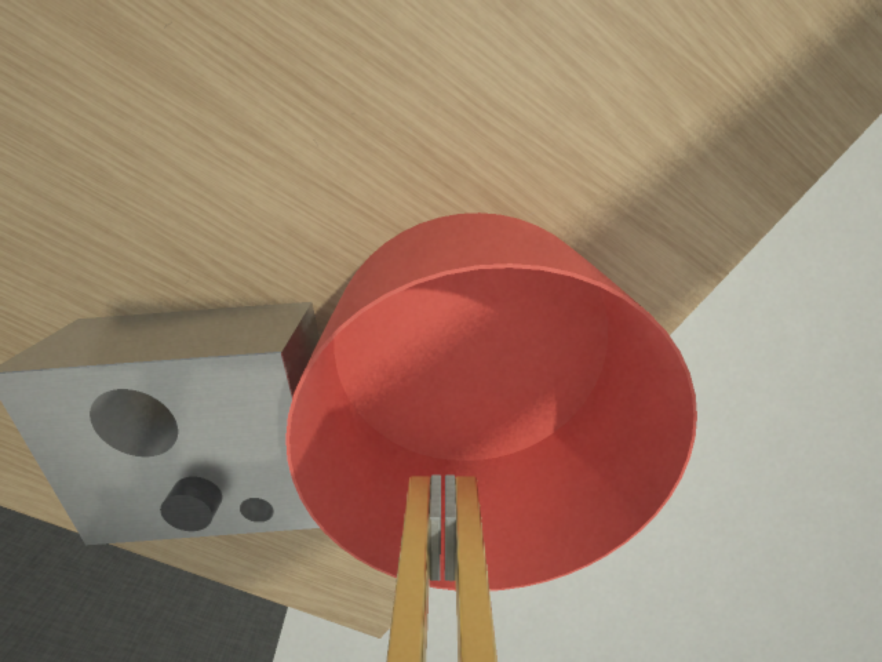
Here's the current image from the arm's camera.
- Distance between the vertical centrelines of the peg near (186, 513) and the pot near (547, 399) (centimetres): 15.0 cm
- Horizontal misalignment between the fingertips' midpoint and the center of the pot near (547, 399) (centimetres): 4.0 cm
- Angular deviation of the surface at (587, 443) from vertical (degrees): 1°
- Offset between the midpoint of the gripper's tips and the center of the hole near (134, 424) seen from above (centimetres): 14.4 cm
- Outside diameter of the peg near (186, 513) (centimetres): 2.4 cm
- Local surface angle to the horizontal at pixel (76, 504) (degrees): 0°
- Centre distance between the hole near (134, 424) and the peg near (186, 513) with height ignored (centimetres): 4.8 cm
